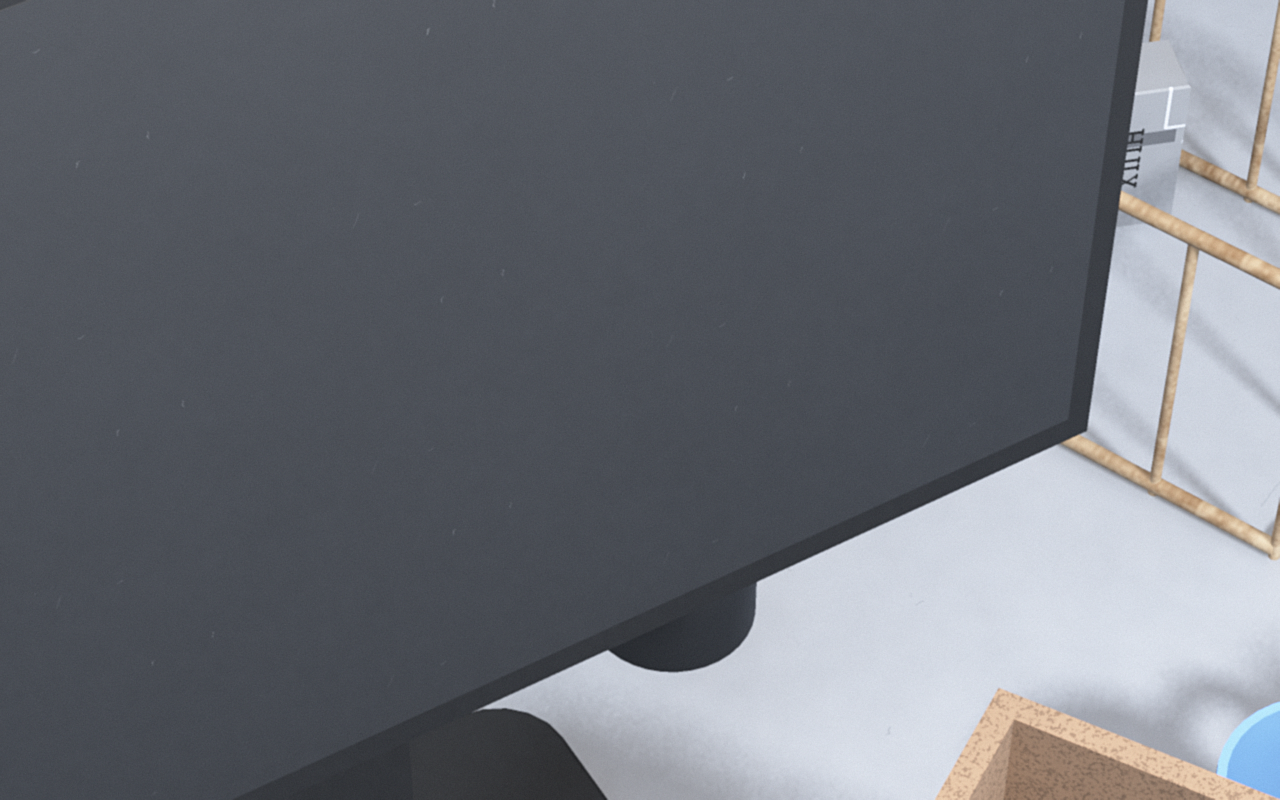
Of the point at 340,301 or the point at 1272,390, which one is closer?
the point at 340,301

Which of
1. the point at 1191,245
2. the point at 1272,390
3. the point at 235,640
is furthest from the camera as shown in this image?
the point at 1272,390

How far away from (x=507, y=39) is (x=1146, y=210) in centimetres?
39.3

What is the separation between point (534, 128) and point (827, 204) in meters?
0.116

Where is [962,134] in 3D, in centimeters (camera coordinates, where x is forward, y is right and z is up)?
(100.8, 9.0, 7.4)

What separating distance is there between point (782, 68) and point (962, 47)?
2.43 inches

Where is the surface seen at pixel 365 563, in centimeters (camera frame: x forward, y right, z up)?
(99.3, -7.6, -4.5)

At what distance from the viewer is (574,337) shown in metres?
0.976

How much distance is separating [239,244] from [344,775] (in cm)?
24.1

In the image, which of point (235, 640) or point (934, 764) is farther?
point (934, 764)

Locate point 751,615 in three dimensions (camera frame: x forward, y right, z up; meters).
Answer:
(1.261, 0.039, -0.076)

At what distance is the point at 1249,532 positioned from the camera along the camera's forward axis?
4.228 ft

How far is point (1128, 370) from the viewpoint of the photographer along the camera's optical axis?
4.437 feet

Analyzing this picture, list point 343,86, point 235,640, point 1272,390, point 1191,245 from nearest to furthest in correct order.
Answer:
point 343,86 → point 235,640 → point 1191,245 → point 1272,390

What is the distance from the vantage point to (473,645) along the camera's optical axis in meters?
1.045

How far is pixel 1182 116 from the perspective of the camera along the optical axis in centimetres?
136.6

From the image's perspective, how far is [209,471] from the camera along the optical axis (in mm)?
933

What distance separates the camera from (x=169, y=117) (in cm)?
84.2

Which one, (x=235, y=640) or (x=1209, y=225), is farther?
(x=1209, y=225)

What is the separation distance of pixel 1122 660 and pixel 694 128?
1.262 ft

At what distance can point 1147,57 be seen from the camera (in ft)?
4.482

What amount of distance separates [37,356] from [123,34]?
0.095 m

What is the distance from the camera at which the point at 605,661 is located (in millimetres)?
1256
